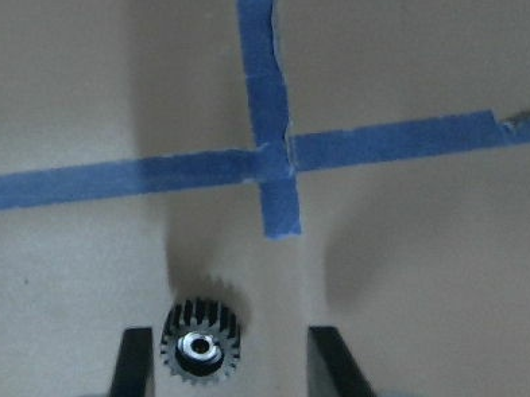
the small black toothed bearing gear at pixel (200,343) lateral offset from jaws	0.7 centimetres to the left
approach-axis distance from fingertips to the small black toothed bearing gear at pixel (200,343)	1.1 centimetres
